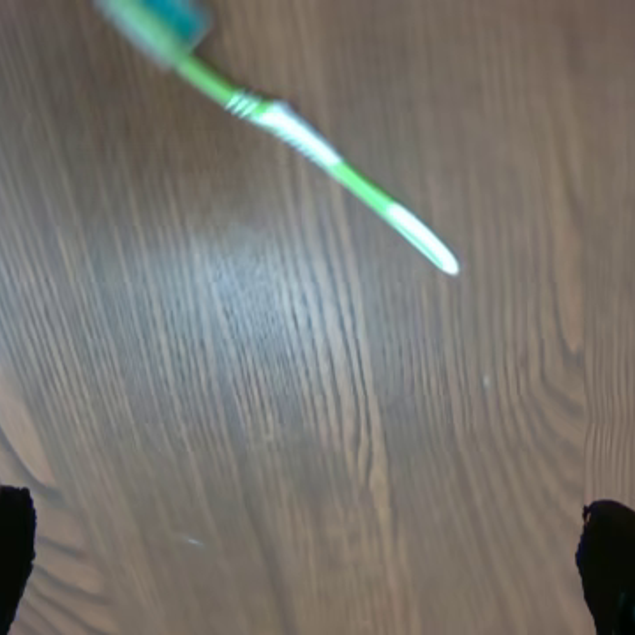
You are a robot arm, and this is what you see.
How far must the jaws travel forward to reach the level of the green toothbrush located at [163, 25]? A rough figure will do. The green toothbrush located at [163, 25] is 18 cm ahead.
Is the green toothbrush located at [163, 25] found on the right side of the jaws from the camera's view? No.
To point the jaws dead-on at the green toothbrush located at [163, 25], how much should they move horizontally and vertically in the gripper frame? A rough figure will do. In the gripper's frame, pointing the fingers straight at the green toothbrush located at [163, 25] calls for a shift of 5 cm to the left and 8 cm up.
